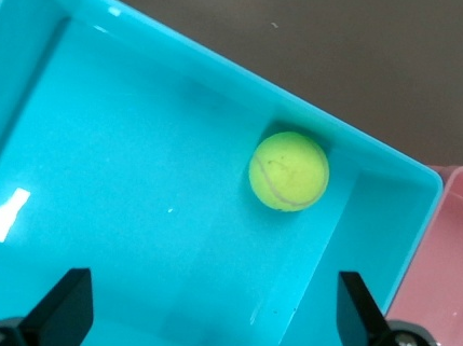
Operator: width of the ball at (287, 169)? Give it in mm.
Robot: ~64 mm
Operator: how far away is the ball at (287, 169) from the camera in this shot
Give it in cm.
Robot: ~32.4 cm
